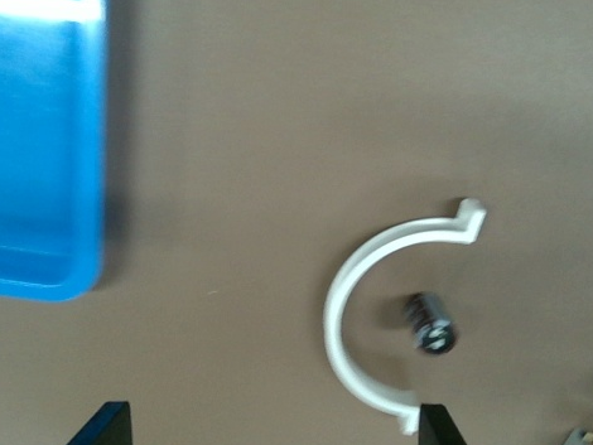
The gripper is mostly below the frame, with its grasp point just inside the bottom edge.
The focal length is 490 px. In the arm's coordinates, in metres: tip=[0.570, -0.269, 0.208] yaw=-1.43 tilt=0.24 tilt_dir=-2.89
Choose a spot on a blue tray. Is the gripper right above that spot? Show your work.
Blue tray: pixel (3, 14)
Going straight down, the gripper lands at: (283, 238)
Offset right in the image ~ -0.173 m
Offset up in the image ~ 0.158 m
Image right, in the arm's axes = (cos(yaw), sin(yaw)) = (cos(-1.43), sin(-1.43)) = (0.140, -0.990)
Image up, in the arm's axes = (-sin(yaw), cos(yaw)) = (0.990, 0.140)
Move = offset right * image right + offset up * image up = -0.173 * (0.140, -0.990) + 0.158 * (0.990, 0.140) = (0.132, 0.193) m
Goal = tip + move = (0.570, -0.269) + (0.132, 0.193) = (0.702, -0.076) m
Length of the move = sqrt(0.132**2 + 0.193**2) = 0.234 m
Lined up (within 0.02 m)? 0.234 >= 0.02, so no
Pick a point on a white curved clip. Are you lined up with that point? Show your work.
White curved clip: pixel (459, 228)
Going straight down, the gripper lands at: (283, 238)
Offset right in the image ~ 0.127 m
Offset up in the image ~ 0.010 m
Image right, in the arm's axes = (cos(yaw), sin(yaw)) = (cos(-1.43), sin(-1.43)) = (0.140, -0.990)
Image up, in the arm's axes = (-sin(yaw), cos(yaw)) = (0.990, 0.140)
Move = offset right * image right + offset up * image up = 0.127 * (0.140, -0.990) + 0.010 * (0.990, 0.140) = (0.028, -0.124) m
Goal = tip + move = (0.570, -0.269) + (0.028, -0.124) = (0.598, -0.393) m
Length of the move = sqrt(0.028**2 + (-0.124)**2) = 0.127 m
Lined up (within 0.02 m)? 0.127 >= 0.02, so no
